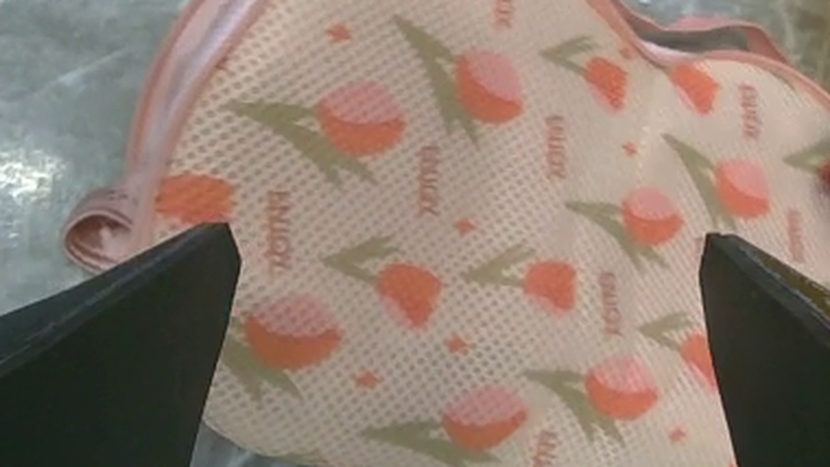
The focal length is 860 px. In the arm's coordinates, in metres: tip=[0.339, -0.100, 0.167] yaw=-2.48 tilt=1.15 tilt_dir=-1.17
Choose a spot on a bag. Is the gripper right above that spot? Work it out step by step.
Bag: at (470, 169)
Going straight down, the gripper lands at: (288, 272)
Gap right in the picture ≈ 0.056 m
Gap up in the picture ≈ 0.035 m
Picture right, in the arm's axes = (cos(yaw), sin(yaw)) = (cos(-2.48), sin(-2.48)) = (-0.789, -0.614)
Picture up, in the arm's axes = (-sin(yaw), cos(yaw)) = (0.614, -0.789)
Move = gap right × picture right + gap up × picture up = 0.056 × (-0.789, -0.614) + 0.035 × (0.614, -0.789) = (-0.023, -0.062) m
Goal = tip + move = (0.339, -0.100) + (-0.023, -0.062) = (0.316, -0.162) m
Length of the move = √((-0.023)² + (-0.062)²) = 0.066 m
Lined up (within 0.02 m)? 0.066 ≥ 0.02, so no
